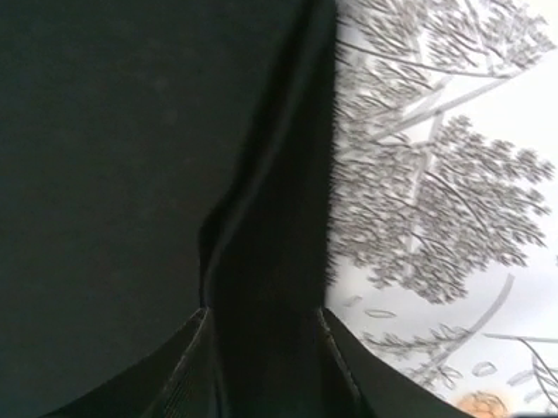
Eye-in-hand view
the surface at 530,255 distance to camera: 161mm
sensor-to-surface at 182,125 distance: 167mm
camera-to-surface at 412,2 distance: 143mm
line length the surface at 530,255 to the surface at 412,2: 78mm
